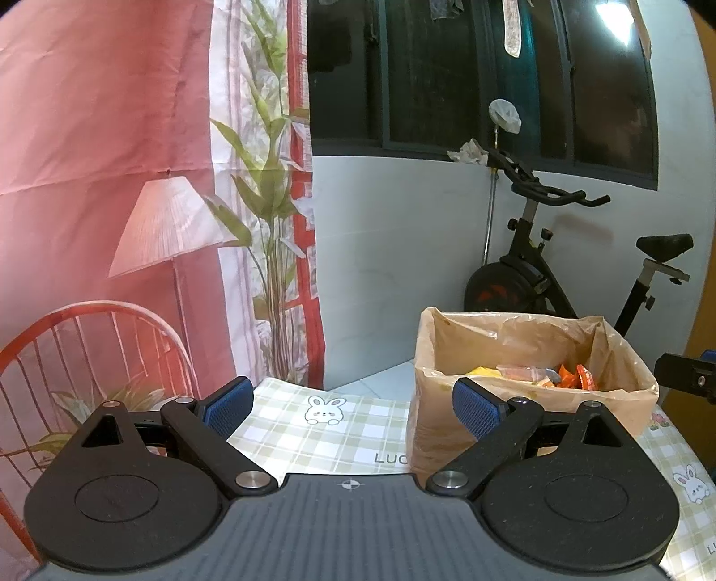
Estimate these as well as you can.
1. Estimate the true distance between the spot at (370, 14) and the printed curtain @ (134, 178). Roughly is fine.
144 centimeters.
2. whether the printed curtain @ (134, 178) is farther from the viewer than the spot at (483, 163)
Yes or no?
No.
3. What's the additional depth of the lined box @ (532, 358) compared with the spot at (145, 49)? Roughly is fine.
16 centimeters.
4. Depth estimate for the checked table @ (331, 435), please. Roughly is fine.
53 centimeters.
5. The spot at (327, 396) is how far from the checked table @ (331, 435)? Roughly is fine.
11 centimeters.
